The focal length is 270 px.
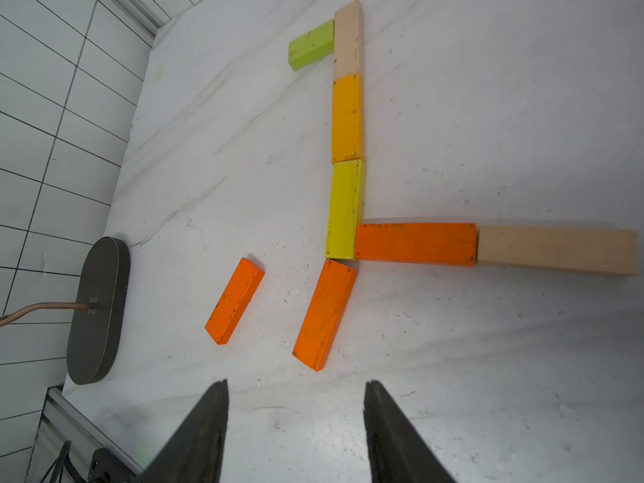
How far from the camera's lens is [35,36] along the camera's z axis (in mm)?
409

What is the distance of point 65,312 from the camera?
45.5cm

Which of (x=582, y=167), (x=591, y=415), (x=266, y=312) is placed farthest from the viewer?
(x=266, y=312)

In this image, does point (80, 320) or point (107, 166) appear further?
point (107, 166)

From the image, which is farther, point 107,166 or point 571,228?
point 107,166

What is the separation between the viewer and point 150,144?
46.8 cm

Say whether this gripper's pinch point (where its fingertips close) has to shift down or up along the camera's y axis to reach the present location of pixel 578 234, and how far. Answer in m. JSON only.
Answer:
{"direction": "up", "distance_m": 0.054}

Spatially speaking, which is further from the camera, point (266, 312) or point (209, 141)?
point (209, 141)

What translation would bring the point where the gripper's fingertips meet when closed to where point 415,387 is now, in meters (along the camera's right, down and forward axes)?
(0.079, 0.052, 0.118)

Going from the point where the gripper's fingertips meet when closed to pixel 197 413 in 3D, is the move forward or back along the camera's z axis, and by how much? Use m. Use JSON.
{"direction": "back", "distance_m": 0.021}

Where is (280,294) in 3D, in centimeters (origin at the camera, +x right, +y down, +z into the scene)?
(-4.5, 5.2, 28.1)

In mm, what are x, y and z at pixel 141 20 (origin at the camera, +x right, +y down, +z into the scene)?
(-388, -443, 545)

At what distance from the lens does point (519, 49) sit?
0.777 feet

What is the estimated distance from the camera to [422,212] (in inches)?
9.45

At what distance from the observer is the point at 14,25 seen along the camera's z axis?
1.271 feet

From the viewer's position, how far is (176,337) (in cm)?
33.3

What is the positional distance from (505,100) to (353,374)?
243 millimetres

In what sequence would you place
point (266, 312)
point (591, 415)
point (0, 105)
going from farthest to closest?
point (0, 105)
point (266, 312)
point (591, 415)

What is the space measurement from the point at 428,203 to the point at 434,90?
101 mm

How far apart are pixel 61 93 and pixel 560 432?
755mm

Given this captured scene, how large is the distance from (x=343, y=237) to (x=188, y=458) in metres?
0.203

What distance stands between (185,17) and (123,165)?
0.989 feet

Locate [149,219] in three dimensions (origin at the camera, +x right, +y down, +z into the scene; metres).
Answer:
(-0.284, -0.033, 0.418)

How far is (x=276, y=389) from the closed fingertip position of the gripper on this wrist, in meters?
0.188

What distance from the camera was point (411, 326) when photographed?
22.3cm

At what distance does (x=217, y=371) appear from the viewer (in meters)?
0.293

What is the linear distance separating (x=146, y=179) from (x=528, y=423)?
21.84 inches
